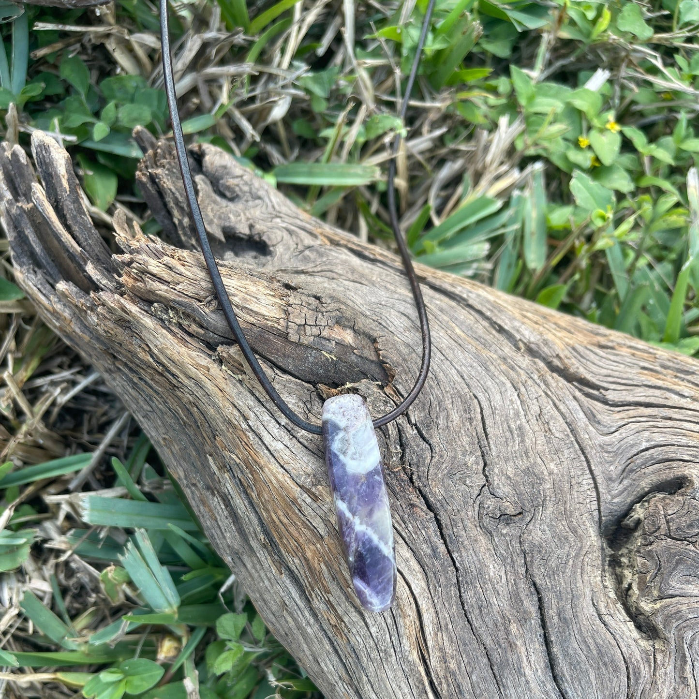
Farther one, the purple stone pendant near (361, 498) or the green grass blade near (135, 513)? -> The green grass blade
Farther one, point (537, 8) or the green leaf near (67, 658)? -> Point (537, 8)
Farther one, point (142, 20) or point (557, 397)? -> Point (142, 20)
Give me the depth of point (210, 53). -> 10.7 in
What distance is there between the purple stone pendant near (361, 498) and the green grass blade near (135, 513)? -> 3.2 in
